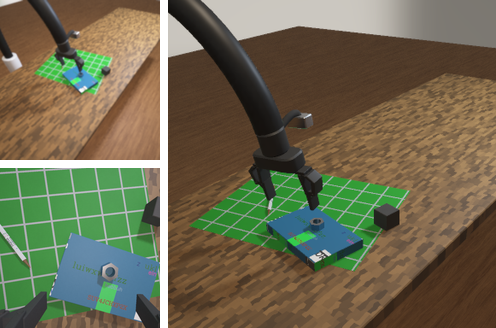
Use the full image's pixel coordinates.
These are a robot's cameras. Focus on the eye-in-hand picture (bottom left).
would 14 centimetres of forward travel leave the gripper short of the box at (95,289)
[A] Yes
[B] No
B
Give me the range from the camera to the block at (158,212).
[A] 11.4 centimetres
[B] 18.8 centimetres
B
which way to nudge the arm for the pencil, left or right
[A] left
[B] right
A
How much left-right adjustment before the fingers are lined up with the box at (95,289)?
right: 0.6 centimetres
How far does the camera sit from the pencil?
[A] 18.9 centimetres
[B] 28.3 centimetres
A
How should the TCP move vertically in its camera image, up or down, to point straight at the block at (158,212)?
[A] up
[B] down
A
